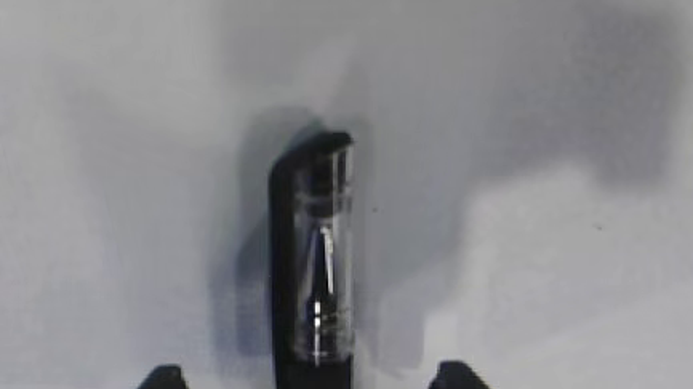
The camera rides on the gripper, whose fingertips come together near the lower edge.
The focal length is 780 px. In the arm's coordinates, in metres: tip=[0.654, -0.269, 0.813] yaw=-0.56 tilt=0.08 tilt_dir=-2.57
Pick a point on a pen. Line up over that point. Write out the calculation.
Pen: at (319, 333)
Spot straight below the gripper: (303, 353)
Gap right in the picture ≈ 0.002 m
Gap up in the picture ≈ 0.004 m
Picture right, in the arm's axes = (cos(yaw), sin(yaw)) = (cos(-0.56), sin(-0.56)) = (0.847, -0.531)
Picture up, in the arm's axes = (-sin(yaw), cos(yaw)) = (0.531, 0.847)
Move = gap right × picture right + gap up × picture up = 0.002 × (0.847, -0.531) + 0.004 × (0.531, 0.847) = (0.004, 0.002) m
Target = tip + move = (0.654, -0.269) + (0.004, 0.002) = (0.658, -0.267) m
Distance to move = √(0.004² + 0.002²) = 0.004 m
Already lined up (within 0.02 m)? 0.004 < 0.02, so yes
